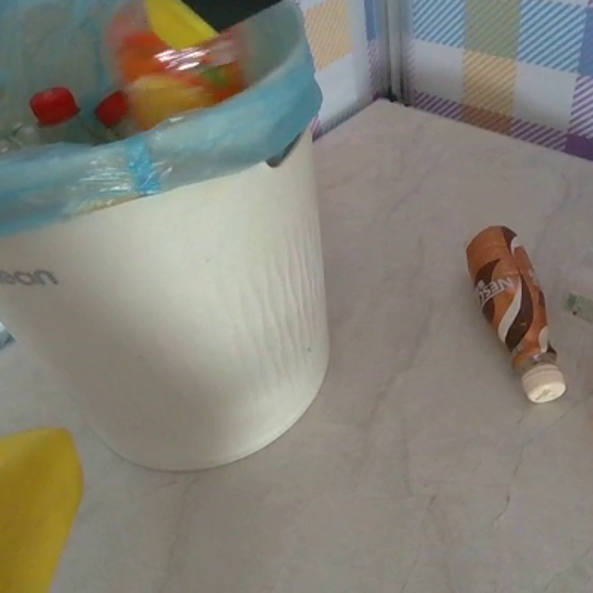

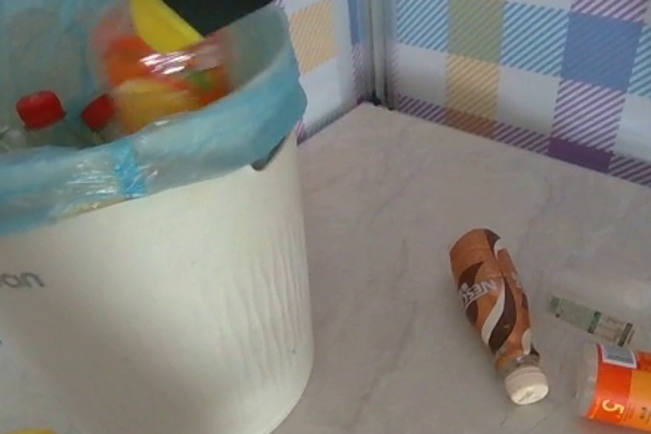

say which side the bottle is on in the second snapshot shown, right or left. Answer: Right
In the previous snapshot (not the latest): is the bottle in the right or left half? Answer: Right
